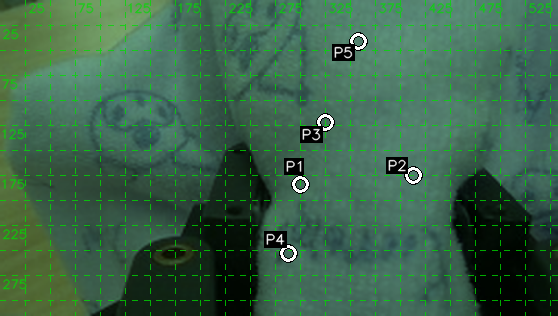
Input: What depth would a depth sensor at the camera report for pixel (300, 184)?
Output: 8.1 cm
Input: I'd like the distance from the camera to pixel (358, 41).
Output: 8.0 cm
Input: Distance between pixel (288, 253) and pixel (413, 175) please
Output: 2.4 cm
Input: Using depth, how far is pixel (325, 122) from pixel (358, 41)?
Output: 1.5 cm
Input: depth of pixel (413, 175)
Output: 7.5 cm
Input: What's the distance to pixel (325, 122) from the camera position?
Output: 8.0 cm
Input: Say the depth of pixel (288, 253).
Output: 7.8 cm
